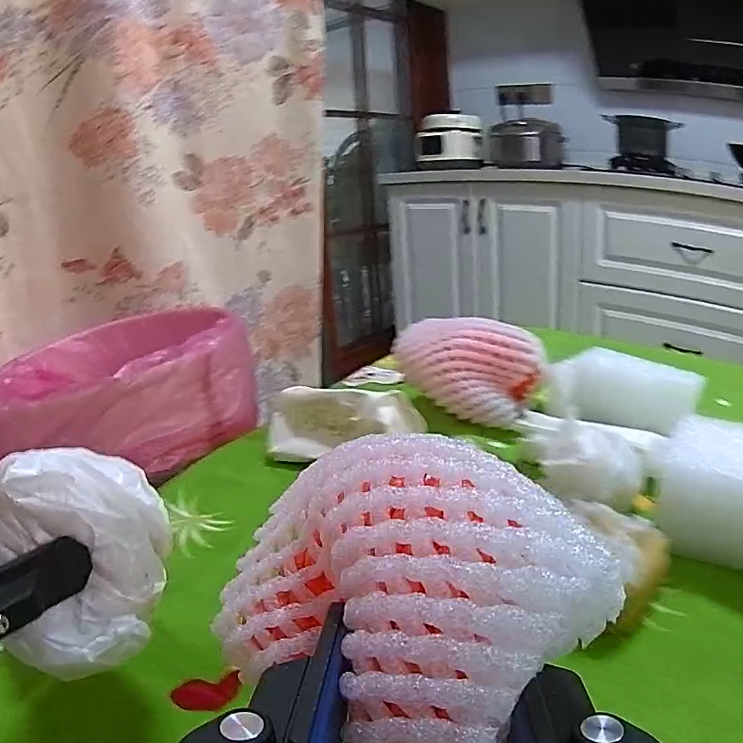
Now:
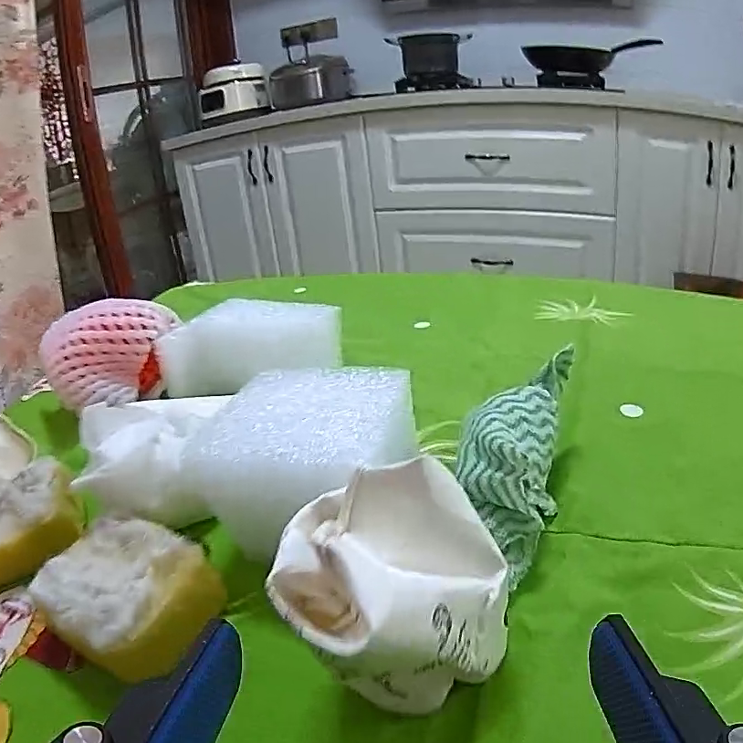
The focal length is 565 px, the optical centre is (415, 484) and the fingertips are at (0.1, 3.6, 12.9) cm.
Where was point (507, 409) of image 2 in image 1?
out of view
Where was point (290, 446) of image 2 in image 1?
[730, 472]
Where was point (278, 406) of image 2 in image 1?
[709, 442]
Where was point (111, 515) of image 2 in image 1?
[576, 496]
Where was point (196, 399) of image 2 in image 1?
[589, 423]
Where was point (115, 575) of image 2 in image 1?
[603, 540]
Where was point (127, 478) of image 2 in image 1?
[595, 470]
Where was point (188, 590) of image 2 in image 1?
[659, 561]
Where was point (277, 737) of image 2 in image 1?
[725, 669]
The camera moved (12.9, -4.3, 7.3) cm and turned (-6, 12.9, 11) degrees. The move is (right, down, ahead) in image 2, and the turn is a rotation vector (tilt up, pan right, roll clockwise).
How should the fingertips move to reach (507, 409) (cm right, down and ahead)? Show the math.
In image 1: out of view, so can't triangulate
Depth: about 20.5 cm
Right of the camera = (x - centre x) * depth / focal length = (507 - 415) * 20.5 / 565 = 3.3 cm
Down from the camera = (y - centre y) * depth / focal length = (409 - 484) * 20.5 / 565 = -2.7 cm
Offset = (right, down, depth) - fingertips = (3.3, -2.7, 20.5) - (0.1, 3.6, 12.9) = (3.2, -6.3, 7.6) cm
Between the fingers? no
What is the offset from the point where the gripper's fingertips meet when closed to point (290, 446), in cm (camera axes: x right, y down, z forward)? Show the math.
In image 1: (730, 472)
Lens distortion: too large to triangulate
Depth: about 17.5 cm
Right of the camera = (x - centre x) * depth / focal length = (290 - 415) * 17.5 / 565 = -3.9 cm
Down from the camera = (y - centre y) * depth / focal length = (446 - 484) * 17.5 / 565 = -1.2 cm
Offset = (right, down, depth) - fingertips = (-3.9, -1.2, 17.5) - (0.1, 3.6, 12.9) = (-4.0, -4.8, 4.6) cm
Between the fingers? no
